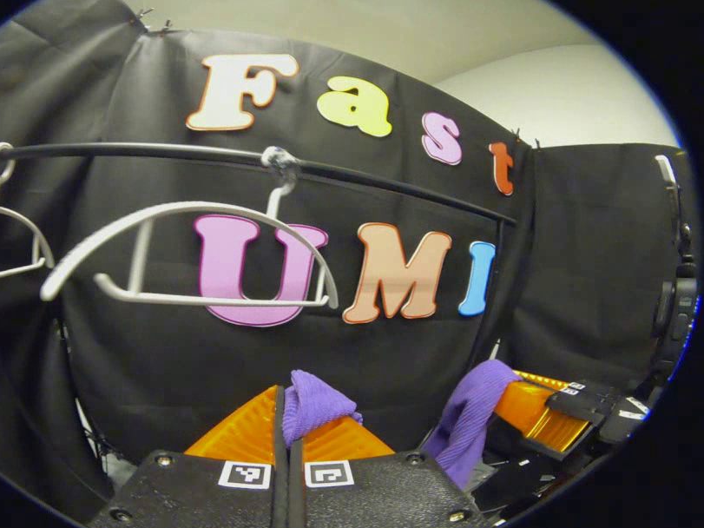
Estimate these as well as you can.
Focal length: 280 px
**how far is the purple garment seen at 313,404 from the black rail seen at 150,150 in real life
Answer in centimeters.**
The purple garment seen at 313,404 lies at a distance from the black rail seen at 150,150 of about 27.8 cm.

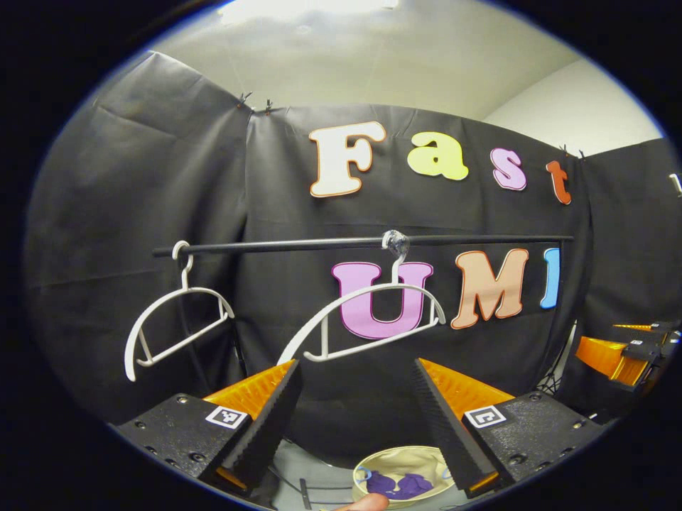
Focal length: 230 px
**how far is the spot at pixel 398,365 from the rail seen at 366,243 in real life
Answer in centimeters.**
The spot at pixel 398,365 lies at a distance from the rail seen at 366,243 of about 56.6 cm.

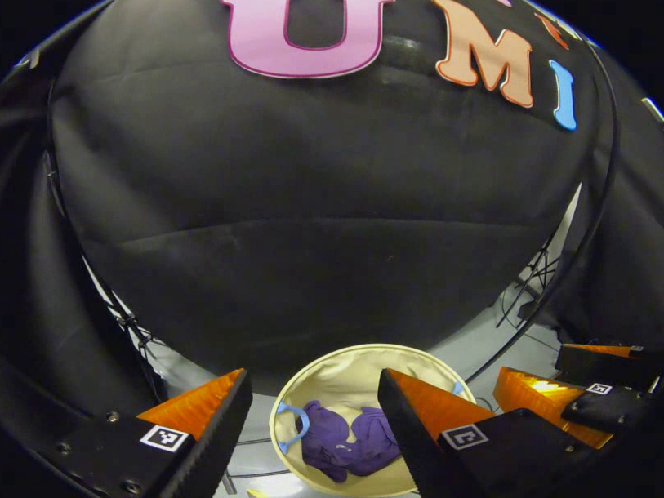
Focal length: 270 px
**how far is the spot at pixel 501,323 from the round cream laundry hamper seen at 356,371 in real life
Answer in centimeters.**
The spot at pixel 501,323 lies at a distance from the round cream laundry hamper seen at 356,371 of about 104.8 cm.

